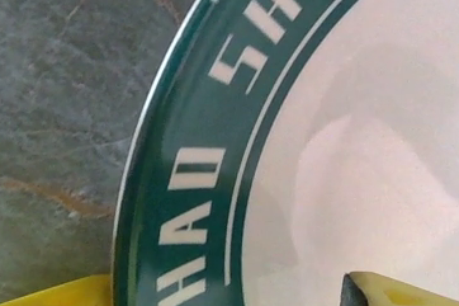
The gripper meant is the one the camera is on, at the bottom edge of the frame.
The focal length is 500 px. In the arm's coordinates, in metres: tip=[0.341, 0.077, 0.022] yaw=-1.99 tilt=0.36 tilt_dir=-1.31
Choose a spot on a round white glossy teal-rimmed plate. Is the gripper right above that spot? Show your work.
Round white glossy teal-rimmed plate: pixel (435, 128)
Spot straight below the gripper: (219, 273)
Error right in the picture: about 0.051 m
Error up in the picture: about 0.026 m
Picture right, in the arm's axes = (cos(yaw), sin(yaw)) = (cos(-1.99), sin(-1.99)) = (-0.407, -0.913)
Picture up, in the arm's axes = (-sin(yaw), cos(yaw)) = (0.913, -0.407)
Move = error right * picture right + error up * picture up = 0.051 * (-0.407, -0.913) + 0.026 * (0.913, -0.407) = (0.003, -0.057) m
Goal = tip + move = (0.341, 0.077) + (0.003, -0.057) = (0.344, 0.020) m
Distance to move = sqrt(0.003^2 + (-0.057)^2) = 0.057 m
Lined up (within 0.02 m)? 0.057 >= 0.02, so no
